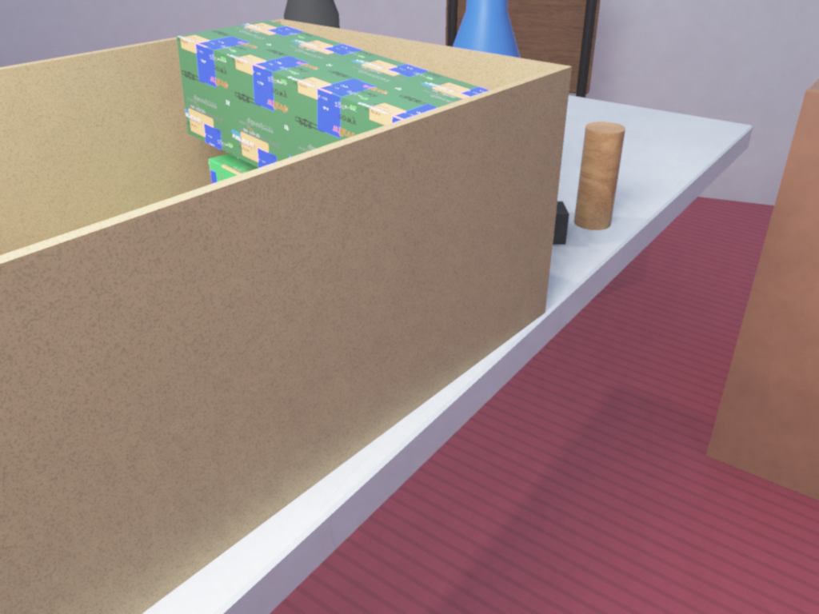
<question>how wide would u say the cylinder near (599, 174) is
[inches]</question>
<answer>approximately 1.2 inches</answer>
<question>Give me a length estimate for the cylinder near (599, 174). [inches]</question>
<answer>approximately 3.6 inches</answer>
